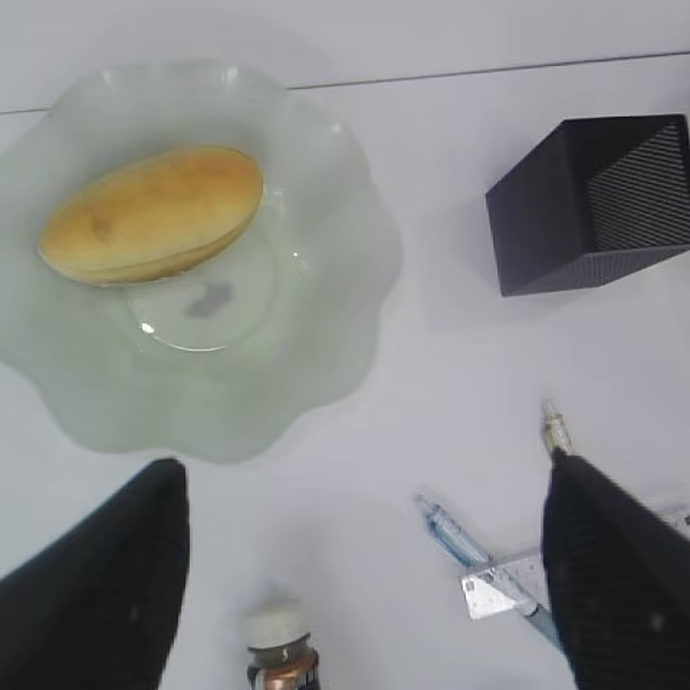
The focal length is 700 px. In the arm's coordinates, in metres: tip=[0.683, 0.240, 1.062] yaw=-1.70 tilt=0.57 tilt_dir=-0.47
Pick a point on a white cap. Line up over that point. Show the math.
White cap: pixel (275, 624)
Spot straight below the gripper: (259, 461)
Gap right in the picture ≈ 0.012 m
Gap up in the picture ≈ -0.081 m
Picture right, in the arm's axes = (cos(yaw), sin(yaw)) = (cos(-1.70), sin(-1.70)) = (-0.129, -0.992)
Picture up, in the arm's axes = (-sin(yaw), cos(yaw)) = (0.992, -0.129)
Move = gap right * picture right + gap up * picture up = 0.012 * (-0.129, -0.992) + (-0.081) * (0.992, -0.129) = (-0.082, -0.001) m
Goal = tip + move = (0.683, 0.240) + (-0.082, -0.001) = (0.601, 0.239) m
Distance to move = sqrt((-0.082)^2 + (-0.001)^2) = 0.082 m
Lined up to begin with (within 0.02 m)? 0.082 >= 0.02, so no
